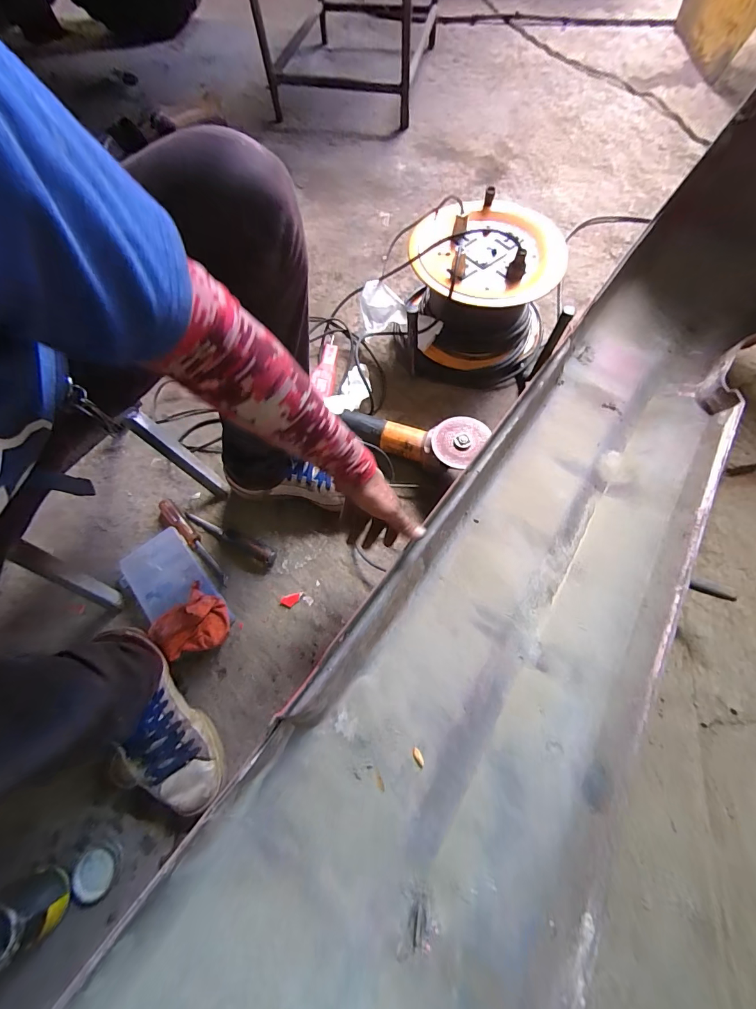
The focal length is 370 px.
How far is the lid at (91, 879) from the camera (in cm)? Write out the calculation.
Opposite edges: (104, 844), (81, 906)
True size across the view ≈ 8.5 cm
Size in the image = √((104 − 81)² + (906 − 844)²) = 66 px
Distance from the camera = focal length × true size / size in the image = 370 × 8.5 / 66 = 47.7 cm
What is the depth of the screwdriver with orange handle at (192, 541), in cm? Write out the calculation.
Opposite edges: (158, 505), (225, 577)
True size across the view ≈ 17.6 cm
Size in the image = √((225 − 158)² + (577 − 505)²) = 98 px
Distance from the camera = focal length × true size / size in the image = 370 × 17.6 / 98 = 66.4 cm
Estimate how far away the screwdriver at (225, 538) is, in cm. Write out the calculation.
Opposite edges: (184, 512), (274, 561)
True size across the view ≈ 18.4 cm
Size in the image = √((274 − 184)² + (561 − 512)²) = 102 px
Distance from the camera = focal length × true size / size in the image = 370 × 18.4 / 102 = 66.7 cm
